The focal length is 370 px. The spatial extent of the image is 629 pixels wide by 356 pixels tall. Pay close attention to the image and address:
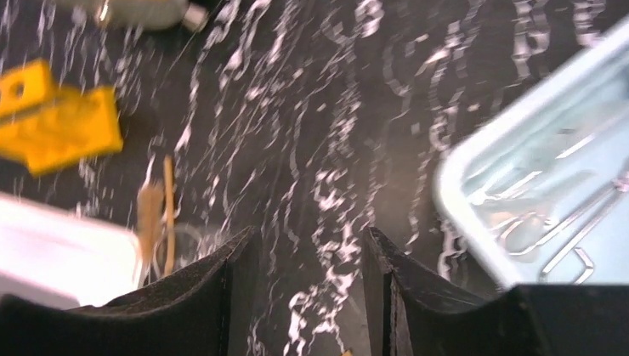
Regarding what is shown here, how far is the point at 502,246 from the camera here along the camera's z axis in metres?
0.335

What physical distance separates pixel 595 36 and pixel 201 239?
45.1cm

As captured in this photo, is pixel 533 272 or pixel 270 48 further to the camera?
pixel 270 48

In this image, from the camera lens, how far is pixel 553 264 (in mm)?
323

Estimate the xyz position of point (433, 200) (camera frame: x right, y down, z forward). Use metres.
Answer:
(0.118, 0.023, 0.361)

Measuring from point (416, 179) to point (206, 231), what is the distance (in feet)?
0.784

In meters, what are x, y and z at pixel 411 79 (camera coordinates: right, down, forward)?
(0.101, -0.101, 0.380)

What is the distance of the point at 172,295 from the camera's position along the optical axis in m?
0.079

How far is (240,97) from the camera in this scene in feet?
1.410

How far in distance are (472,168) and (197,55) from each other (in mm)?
352

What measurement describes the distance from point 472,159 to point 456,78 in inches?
7.05

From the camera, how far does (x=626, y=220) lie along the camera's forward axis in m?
0.312

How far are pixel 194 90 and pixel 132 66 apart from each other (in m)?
0.098

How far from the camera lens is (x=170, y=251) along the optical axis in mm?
430

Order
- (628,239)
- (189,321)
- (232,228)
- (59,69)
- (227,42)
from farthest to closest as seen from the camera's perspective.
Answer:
(59,69) → (227,42) → (232,228) → (628,239) → (189,321)

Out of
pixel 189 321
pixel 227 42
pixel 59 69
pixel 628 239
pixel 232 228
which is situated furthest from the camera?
pixel 59 69

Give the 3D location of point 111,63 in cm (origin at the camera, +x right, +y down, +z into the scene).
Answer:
(-26.0, -14.7, 48.4)

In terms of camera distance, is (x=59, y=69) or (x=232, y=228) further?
(x=59, y=69)

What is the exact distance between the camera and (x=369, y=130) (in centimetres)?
38.6

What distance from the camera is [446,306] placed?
6.5cm

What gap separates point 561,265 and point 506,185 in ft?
0.283

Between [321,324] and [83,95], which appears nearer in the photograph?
[321,324]

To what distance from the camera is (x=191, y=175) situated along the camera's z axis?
0.436 meters
